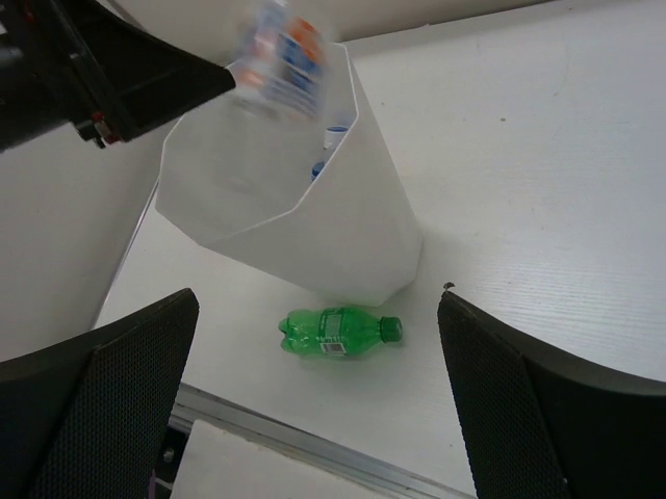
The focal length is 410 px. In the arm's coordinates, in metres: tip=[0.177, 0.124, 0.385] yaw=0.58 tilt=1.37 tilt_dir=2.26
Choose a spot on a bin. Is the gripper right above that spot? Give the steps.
Bin: at (313, 230)
Where the gripper would land: (484, 405)
Offset right in the image: about -0.074 m
Offset up in the image: about 0.111 m
Image right, in the arm's axes = (cos(yaw), sin(yaw)) = (cos(0.58), sin(0.58)) = (0.836, 0.548)
Image up, in the arm's axes = (-sin(yaw), cos(yaw)) = (-0.548, 0.836)
Move = offset right * image right + offset up * image up = -0.074 * (0.836, 0.548) + 0.111 * (-0.548, 0.836) = (-0.123, 0.052) m
New position = tip + move = (0.177, 0.124) + (-0.123, 0.052) = (0.054, 0.176) m
Length of the move = sqrt((-0.123)^2 + 0.052^2) = 0.134 m
Lined up (within 0.02 m)? 0.134 >= 0.02, so no
